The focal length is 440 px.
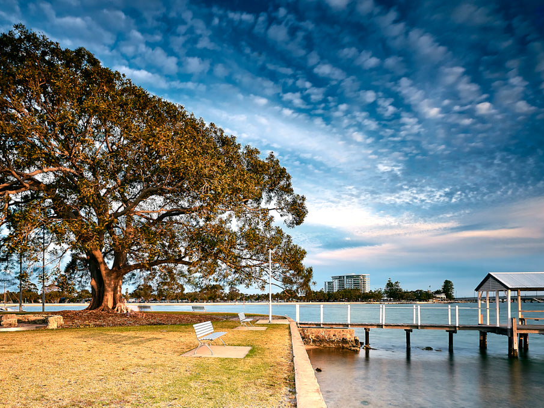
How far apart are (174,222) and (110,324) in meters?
5.92

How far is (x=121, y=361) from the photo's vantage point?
9.22 metres

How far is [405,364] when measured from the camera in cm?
2298

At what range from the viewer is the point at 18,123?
55.3 ft

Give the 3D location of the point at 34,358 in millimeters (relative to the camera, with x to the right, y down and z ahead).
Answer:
(-5308, 3459, 9271)

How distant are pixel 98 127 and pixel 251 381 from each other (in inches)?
597

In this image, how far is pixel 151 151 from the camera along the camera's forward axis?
63.9 ft

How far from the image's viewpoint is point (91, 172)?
18.5 m

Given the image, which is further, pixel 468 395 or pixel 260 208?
pixel 260 208

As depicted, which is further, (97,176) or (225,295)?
(225,295)

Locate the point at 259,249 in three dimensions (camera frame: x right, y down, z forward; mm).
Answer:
(-745, 2352, 22946)

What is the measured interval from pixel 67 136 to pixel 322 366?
1510cm

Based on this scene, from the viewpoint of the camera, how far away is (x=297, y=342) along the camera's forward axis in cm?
1330

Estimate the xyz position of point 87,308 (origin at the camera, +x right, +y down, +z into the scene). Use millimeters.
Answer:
(-10725, 6074, 24470)

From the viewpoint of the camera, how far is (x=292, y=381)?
780 cm

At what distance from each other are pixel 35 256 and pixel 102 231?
10.1 ft

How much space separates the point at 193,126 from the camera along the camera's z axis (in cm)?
2344

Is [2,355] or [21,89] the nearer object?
[2,355]

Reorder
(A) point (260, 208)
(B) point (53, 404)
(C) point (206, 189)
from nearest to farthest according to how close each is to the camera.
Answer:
(B) point (53, 404) → (C) point (206, 189) → (A) point (260, 208)

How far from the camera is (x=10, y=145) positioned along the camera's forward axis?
17819 mm

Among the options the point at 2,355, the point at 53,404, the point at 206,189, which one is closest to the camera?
the point at 53,404

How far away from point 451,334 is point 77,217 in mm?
22654

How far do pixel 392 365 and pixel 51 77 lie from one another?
20917 millimetres
